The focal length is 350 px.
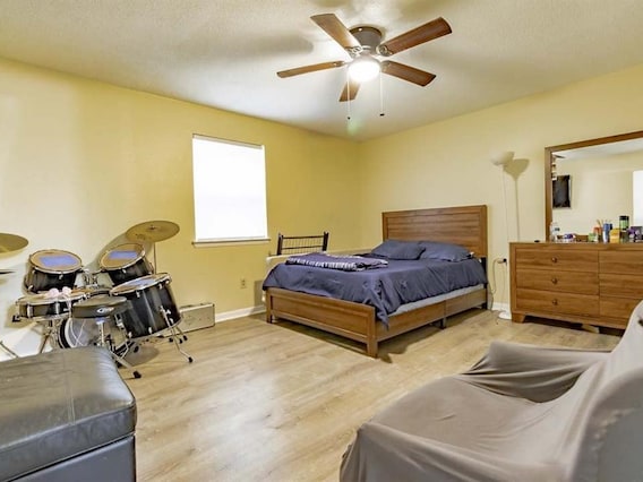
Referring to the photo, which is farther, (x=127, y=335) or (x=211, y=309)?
(x=211, y=309)

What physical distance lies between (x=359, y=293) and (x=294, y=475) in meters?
1.63

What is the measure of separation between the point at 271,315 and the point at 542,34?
3.62 meters

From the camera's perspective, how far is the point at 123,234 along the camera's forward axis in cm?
358

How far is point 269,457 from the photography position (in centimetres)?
168

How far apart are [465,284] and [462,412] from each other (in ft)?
9.73

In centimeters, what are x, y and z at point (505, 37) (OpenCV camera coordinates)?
(141, -156, 263)

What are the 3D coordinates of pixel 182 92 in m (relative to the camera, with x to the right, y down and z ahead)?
(-1.43, -1.54, 3.68)

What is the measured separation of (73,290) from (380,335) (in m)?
2.53

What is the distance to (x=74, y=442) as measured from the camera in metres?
1.14

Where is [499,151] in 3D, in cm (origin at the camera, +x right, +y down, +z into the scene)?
(218, -110, 419)

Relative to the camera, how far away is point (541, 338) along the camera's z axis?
320 cm

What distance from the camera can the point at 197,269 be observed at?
4.07 meters

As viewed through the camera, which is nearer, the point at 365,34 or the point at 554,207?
the point at 365,34

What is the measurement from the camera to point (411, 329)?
3.34 m

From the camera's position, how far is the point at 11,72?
3011 millimetres

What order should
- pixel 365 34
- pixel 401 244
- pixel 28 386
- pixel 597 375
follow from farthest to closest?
1. pixel 401 244
2. pixel 365 34
3. pixel 28 386
4. pixel 597 375

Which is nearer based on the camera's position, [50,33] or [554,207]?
[50,33]

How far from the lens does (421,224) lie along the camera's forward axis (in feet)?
16.4

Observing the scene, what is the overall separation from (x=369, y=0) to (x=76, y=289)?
3.12 metres

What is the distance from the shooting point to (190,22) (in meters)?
2.46

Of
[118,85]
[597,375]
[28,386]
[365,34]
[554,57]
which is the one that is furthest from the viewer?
[118,85]

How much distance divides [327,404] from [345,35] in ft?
7.64
